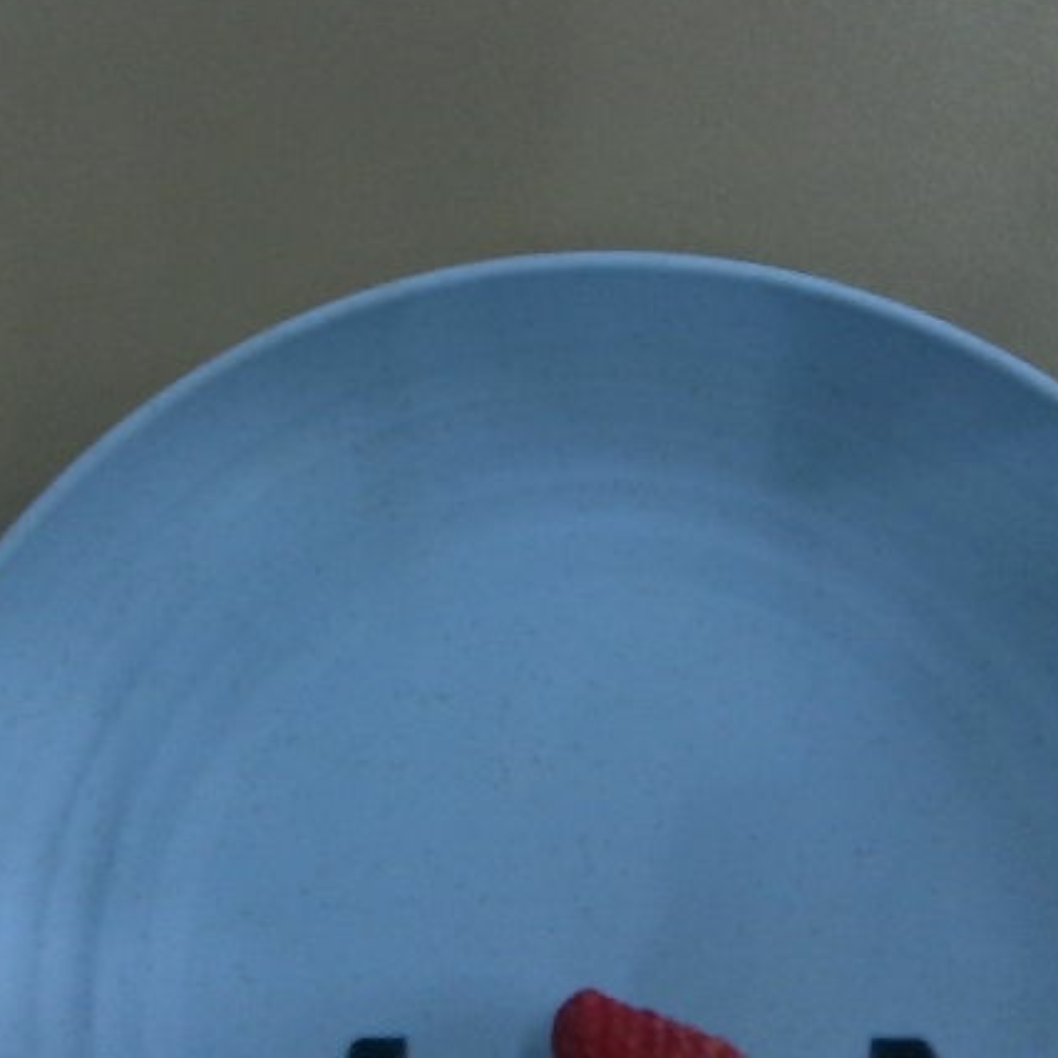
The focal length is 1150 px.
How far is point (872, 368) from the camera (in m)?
0.169
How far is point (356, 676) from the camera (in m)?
0.187
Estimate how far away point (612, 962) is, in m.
0.180
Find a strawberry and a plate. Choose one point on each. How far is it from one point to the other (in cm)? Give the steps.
Strawberry: at (592, 1019), depth ≈ 17.5 cm
Plate: at (691, 637), depth ≈ 18.5 cm
Difference in the image plane ≈ 5.9 cm
Depth difference = 18.5 - 17.5 = 1.0 cm
Total distance = √(difference in the image plane² + depth difference²) = √(5.9² + 1.0²) = 6.0 cm
